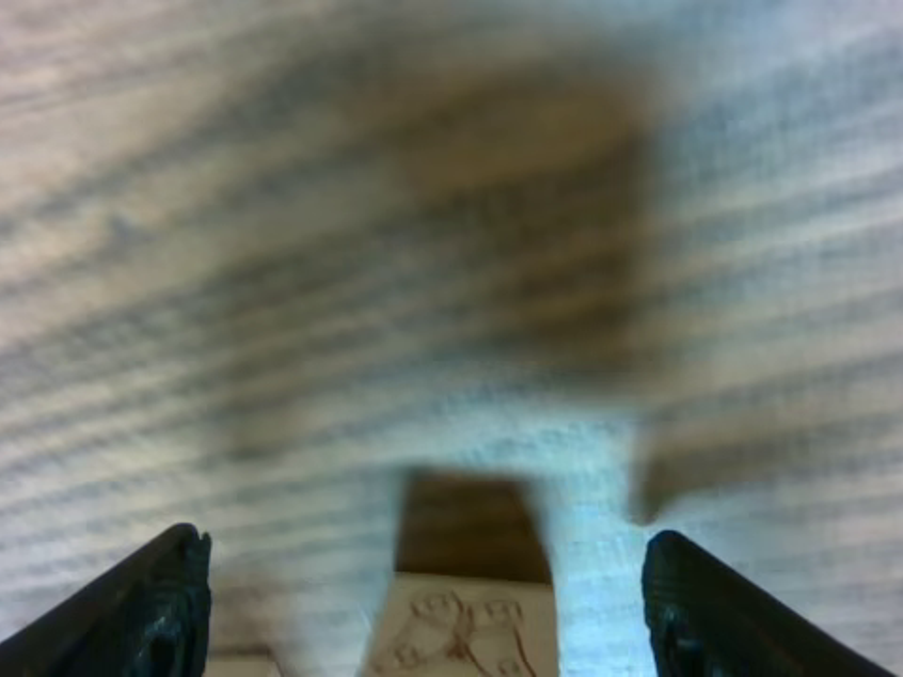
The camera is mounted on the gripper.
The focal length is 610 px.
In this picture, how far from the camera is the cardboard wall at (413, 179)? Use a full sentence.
I can't answer that: there isn't a cardboard wall in the photo.

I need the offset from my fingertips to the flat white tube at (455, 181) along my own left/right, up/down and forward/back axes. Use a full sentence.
I can't tell, because I don't see any flat white tube.

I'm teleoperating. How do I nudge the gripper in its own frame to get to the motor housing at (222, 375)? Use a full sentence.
I can't tell, because I don't see any motor housing.

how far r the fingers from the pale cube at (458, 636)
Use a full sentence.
Measured from the fingertips, the pale cube at (458, 636) is 1.5 cm away.

